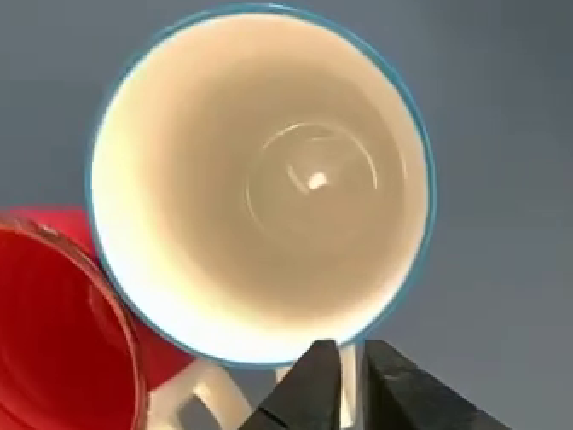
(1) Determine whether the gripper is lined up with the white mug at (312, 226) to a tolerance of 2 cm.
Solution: Yep.
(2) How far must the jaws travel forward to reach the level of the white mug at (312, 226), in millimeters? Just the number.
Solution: 110
